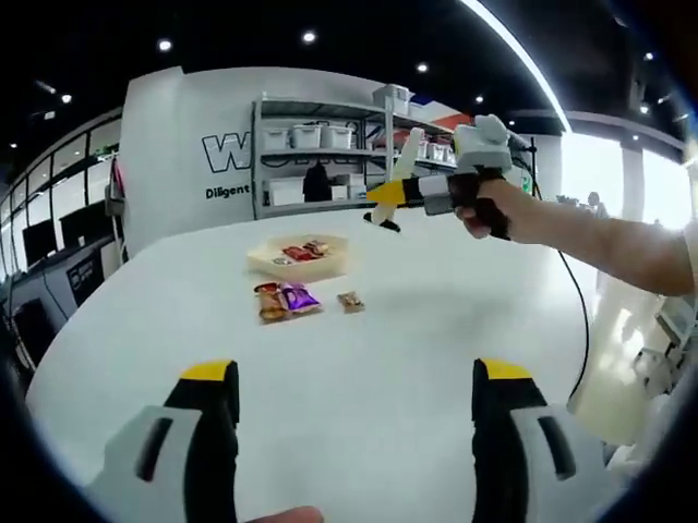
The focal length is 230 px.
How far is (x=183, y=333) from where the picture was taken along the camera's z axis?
0.721 feet

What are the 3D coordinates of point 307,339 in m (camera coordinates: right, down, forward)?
(-0.049, 0.083, 0.233)

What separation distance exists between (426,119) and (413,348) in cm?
400.3

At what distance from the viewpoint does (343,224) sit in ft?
2.76

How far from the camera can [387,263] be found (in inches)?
17.82

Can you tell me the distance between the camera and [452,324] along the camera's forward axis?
0.25 metres

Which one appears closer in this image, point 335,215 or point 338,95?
point 335,215

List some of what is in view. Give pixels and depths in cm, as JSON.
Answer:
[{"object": "white table", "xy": [435, 327], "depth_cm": 24.7}]

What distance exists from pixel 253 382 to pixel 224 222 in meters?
2.57

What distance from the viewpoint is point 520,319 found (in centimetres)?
23.9

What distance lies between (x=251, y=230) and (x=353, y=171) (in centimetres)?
234.7

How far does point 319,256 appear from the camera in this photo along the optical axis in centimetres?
46.5

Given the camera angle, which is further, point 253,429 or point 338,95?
point 338,95

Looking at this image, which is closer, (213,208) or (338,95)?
(213,208)

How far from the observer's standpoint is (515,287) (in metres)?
0.33

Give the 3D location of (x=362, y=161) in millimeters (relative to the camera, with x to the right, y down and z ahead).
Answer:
(127, -1319, 2849)

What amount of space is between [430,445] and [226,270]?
451mm

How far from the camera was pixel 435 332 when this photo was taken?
0.24m
